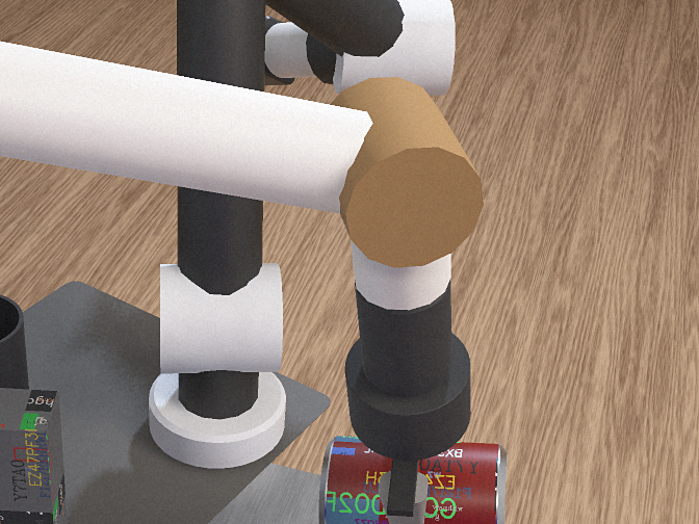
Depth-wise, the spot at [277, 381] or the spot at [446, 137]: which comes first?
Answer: the spot at [446, 137]
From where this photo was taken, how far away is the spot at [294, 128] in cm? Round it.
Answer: about 57 cm
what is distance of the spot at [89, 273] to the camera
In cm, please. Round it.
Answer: about 273 cm
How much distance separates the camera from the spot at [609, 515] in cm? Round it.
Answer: about 225 cm
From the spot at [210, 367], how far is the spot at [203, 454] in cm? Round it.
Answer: about 8 cm
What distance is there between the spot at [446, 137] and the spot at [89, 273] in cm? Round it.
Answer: about 223 cm
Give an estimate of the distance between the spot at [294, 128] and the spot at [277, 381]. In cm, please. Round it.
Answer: about 52 cm
